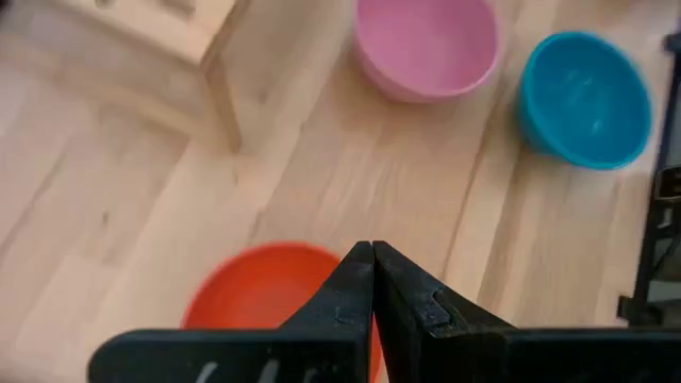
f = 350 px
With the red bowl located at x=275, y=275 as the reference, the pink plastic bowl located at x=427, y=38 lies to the right in the picture.
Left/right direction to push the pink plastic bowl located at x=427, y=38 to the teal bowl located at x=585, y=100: right.
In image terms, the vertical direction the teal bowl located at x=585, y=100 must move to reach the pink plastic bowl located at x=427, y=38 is up.
